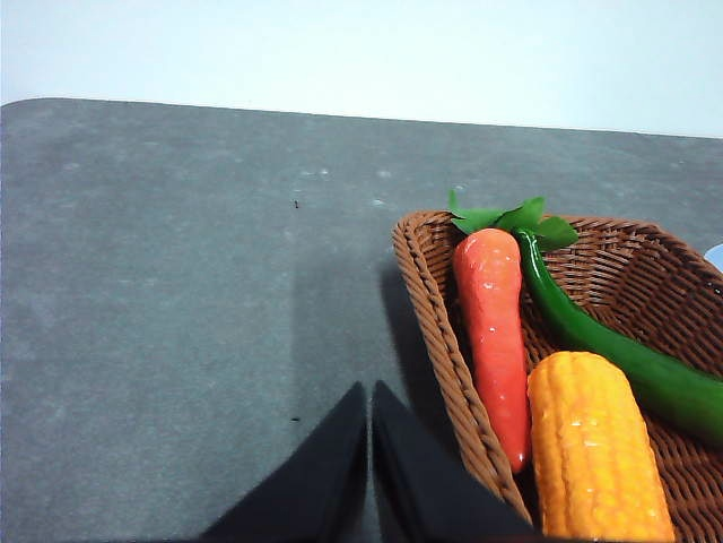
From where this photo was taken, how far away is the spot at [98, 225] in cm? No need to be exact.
About 41 centimeters.
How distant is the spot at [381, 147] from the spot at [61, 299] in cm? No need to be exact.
Best guess: 41 centimeters.
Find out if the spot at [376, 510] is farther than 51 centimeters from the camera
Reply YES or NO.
NO
